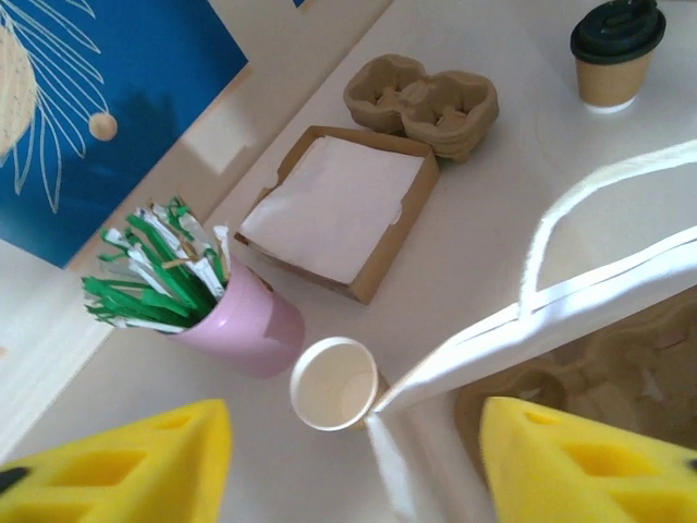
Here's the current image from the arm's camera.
Does the pink cup at (x=253, y=329) lie more than 20 in away from the gripper's fingertips in a direct line? True or false?
false
Looking at the picture, is the paper cup at (x=338, y=384) to the right or to the left of the fingertips?
left
